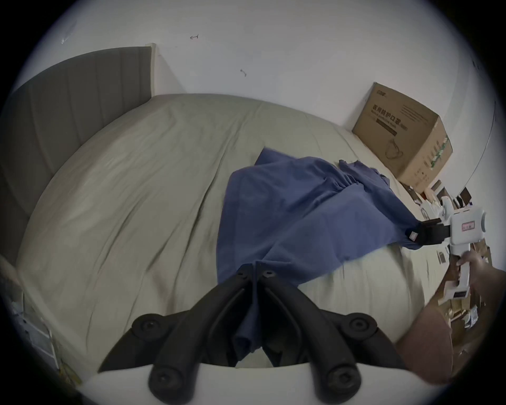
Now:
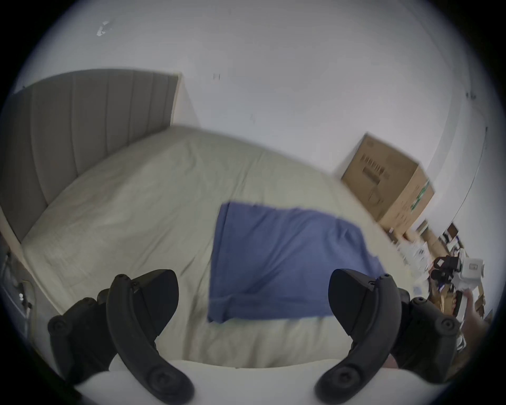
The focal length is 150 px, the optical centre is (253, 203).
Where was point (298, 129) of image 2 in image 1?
[297, 79]
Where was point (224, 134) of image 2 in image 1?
[213, 94]
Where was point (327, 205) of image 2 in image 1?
[345, 158]
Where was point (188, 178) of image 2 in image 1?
[164, 141]
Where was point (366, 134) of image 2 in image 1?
[374, 83]
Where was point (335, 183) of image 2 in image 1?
[347, 136]
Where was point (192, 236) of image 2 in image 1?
[163, 213]
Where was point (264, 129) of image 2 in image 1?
[258, 82]
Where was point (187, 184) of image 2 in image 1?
[162, 147]
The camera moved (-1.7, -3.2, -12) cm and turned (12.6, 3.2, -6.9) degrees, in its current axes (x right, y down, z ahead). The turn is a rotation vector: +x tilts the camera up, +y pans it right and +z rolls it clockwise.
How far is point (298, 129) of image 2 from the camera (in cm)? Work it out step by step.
In image 1: (297, 79)
Lens distortion: too large to triangulate
Depth ≈ 99.7 cm
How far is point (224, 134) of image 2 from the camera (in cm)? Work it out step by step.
In image 1: (213, 94)
Lens distortion: too large to triangulate
Depth ≈ 99.0 cm
